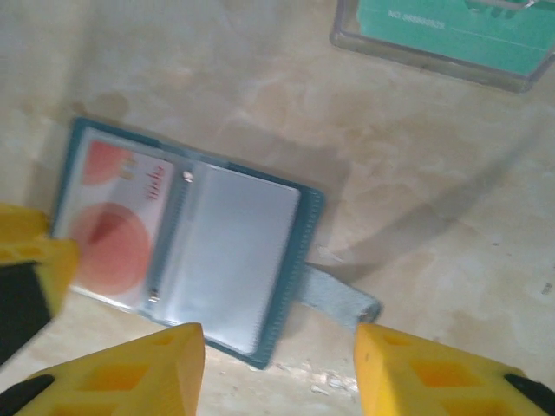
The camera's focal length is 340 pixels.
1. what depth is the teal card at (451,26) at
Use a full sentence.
The distance between the lens and the teal card at (451,26) is 15.6 cm.
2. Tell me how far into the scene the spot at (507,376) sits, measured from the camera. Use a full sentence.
The spot at (507,376) has a depth from the camera of 6.3 cm.
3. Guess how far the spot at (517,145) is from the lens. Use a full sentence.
The z-distance from the camera to the spot at (517,145) is 17.5 cm.
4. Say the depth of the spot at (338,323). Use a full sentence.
The picture puts the spot at (338,323) at a depth of 18.9 cm.
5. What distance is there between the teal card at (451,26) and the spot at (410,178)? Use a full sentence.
The direct distance between the teal card at (451,26) and the spot at (410,178) works out to 7.3 cm.
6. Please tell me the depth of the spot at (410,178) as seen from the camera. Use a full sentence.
From the lens, the spot at (410,178) is about 18.3 cm away.
